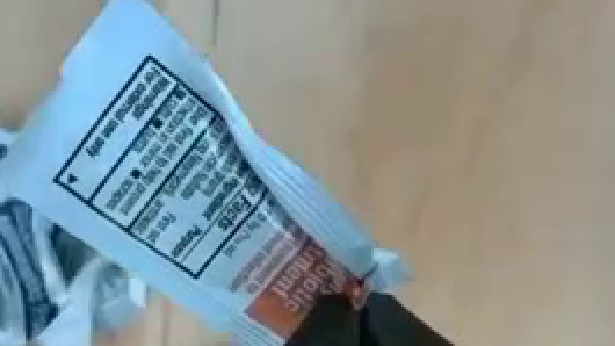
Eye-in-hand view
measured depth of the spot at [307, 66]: 6.2 inches
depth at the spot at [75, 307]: 6.5 inches
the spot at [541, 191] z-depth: 6.1 inches
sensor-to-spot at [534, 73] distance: 6.0 inches
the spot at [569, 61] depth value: 6.0 inches
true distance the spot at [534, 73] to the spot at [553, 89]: 0.2 inches
